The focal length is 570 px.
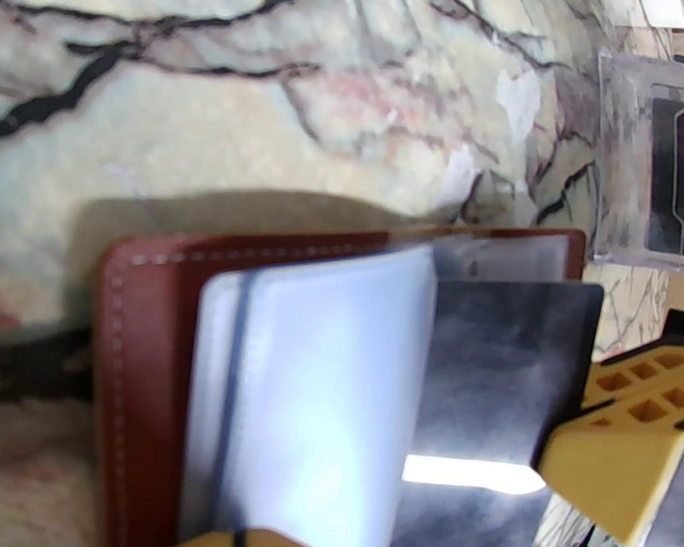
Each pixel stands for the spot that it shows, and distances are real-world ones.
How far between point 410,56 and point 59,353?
0.311 feet

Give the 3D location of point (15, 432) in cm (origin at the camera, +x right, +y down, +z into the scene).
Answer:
(-4.4, 2.2, 6.5)

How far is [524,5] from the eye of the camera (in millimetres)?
165

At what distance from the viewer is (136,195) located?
7.5cm

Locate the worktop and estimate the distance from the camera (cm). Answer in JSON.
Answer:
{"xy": [170, 29], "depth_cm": 7.4}

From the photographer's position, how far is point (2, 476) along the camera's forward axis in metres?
0.064

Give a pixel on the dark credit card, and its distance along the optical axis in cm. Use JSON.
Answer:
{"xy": [498, 382], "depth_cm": 12.4}

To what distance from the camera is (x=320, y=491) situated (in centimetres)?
9.6

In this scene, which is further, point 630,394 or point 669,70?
point 669,70

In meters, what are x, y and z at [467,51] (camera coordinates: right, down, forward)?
(0.035, -0.058, 0.137)

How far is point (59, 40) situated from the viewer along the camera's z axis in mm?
61

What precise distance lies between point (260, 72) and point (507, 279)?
0.081m

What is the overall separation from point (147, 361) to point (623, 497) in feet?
0.395

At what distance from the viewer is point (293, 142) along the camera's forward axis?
96 millimetres

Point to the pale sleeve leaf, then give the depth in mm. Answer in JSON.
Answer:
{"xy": [305, 398], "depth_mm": 89}

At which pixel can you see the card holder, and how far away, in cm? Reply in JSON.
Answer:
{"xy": [133, 382], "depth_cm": 7.2}

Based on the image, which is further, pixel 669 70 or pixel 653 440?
pixel 669 70

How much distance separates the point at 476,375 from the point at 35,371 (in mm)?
90

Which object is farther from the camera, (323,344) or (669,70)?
(669,70)

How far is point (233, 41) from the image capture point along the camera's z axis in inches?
3.25

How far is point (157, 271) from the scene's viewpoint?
73mm
